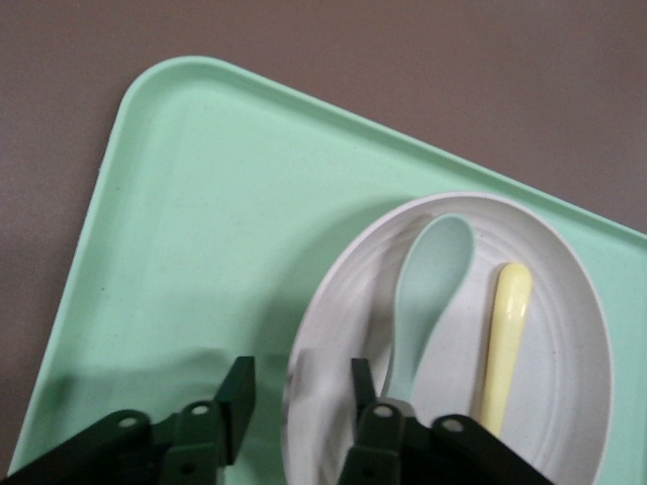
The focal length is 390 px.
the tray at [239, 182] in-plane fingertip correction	Left 3 centimeters, then up 9 centimeters.
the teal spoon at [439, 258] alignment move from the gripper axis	Right 6 centimeters, then up 5 centimeters.
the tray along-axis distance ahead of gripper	2 centimeters.
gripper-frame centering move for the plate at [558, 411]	Right 14 centimeters, then down 4 centimeters.
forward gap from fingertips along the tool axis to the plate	5 centimeters.
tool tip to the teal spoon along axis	3 centimeters.
